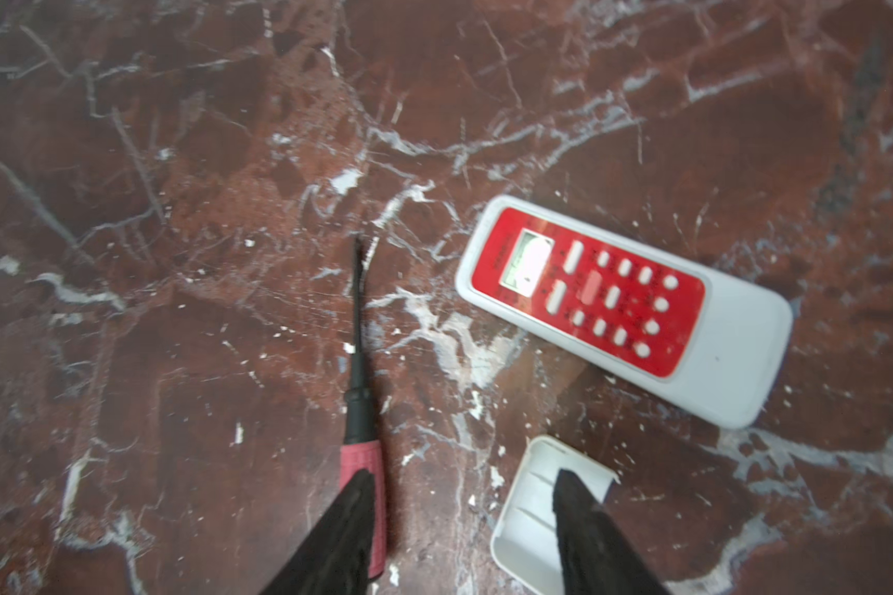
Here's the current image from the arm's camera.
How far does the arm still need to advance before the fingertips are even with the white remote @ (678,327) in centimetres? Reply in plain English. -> Counting only the direction the gripper points, the white remote @ (678,327) is ahead of the jaw tips by 5.9 centimetres.
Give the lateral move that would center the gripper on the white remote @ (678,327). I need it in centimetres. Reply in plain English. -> The off-center distance of the white remote @ (678,327) from the gripper centerline is 9.2 centimetres right.
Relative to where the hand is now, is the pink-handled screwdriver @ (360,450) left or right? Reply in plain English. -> The pink-handled screwdriver @ (360,450) is positioned to the gripper's left.
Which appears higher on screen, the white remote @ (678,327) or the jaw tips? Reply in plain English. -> The white remote @ (678,327) is higher in the picture.
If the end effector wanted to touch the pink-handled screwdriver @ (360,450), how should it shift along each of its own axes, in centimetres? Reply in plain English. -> The fingertips will meet the pink-handled screwdriver @ (360,450) after a gripper-frame move of 4.6 centimetres left, 5.6 centimetres down and 5.7 centimetres forward.
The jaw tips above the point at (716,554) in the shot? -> Yes.
